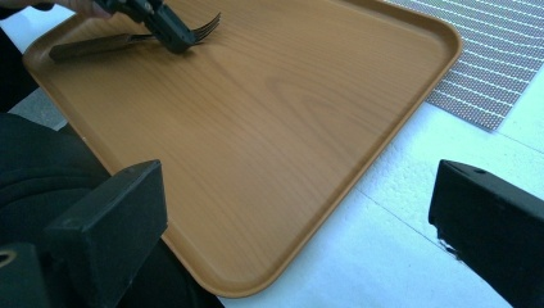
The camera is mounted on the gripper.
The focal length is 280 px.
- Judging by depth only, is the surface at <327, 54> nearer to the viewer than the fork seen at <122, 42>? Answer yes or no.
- yes
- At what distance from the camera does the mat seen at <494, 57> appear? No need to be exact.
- 22 cm
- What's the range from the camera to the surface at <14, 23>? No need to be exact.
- 36 cm
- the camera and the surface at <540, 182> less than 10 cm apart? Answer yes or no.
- no
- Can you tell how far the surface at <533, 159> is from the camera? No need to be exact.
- 18 cm
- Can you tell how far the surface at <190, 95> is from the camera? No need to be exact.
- 25 cm
